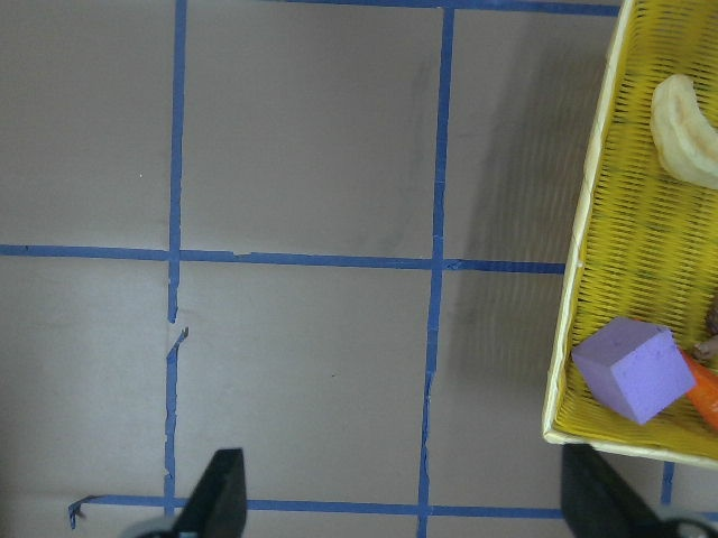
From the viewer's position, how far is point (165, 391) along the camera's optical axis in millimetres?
494

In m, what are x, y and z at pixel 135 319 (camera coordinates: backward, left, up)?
(-0.489, 0.211, -0.046)

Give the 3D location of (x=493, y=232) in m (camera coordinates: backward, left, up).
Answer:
(-0.485, -0.124, 0.036)

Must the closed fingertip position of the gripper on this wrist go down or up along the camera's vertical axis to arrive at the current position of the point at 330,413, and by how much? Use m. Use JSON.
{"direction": "down", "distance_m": 0.078}

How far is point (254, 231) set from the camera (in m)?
0.48

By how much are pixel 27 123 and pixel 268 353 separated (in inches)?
12.02

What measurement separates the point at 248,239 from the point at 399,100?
0.19m

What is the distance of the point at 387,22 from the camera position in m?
0.47

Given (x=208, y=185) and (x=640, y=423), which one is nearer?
(x=640, y=423)

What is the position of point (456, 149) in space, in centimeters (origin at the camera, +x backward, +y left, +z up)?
(-47.9, -8.8, 11.2)

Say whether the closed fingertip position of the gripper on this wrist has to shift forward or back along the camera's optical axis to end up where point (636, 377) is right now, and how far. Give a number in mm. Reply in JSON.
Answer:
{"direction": "forward", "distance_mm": 257}

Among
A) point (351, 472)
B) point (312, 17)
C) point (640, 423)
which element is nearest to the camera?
point (640, 423)

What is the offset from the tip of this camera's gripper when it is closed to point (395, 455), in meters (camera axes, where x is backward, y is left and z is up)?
(-0.340, -0.021, -0.120)

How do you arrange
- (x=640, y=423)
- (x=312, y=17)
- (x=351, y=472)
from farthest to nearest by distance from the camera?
(x=351, y=472) → (x=312, y=17) → (x=640, y=423)

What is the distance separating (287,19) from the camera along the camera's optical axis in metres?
0.47

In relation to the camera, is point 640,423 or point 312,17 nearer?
point 640,423

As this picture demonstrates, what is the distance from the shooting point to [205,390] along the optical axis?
494 mm

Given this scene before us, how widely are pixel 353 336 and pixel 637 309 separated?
0.27 m

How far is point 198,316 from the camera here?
48.9cm

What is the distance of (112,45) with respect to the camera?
1.539ft

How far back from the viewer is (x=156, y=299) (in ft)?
1.60

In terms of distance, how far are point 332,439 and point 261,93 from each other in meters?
0.33

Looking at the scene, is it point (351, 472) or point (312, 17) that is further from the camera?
point (351, 472)

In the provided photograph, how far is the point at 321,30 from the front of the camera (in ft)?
1.54

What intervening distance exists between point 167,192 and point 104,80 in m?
0.12

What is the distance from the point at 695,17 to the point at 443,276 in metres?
0.32

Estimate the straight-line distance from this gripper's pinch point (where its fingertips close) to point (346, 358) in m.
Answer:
0.33
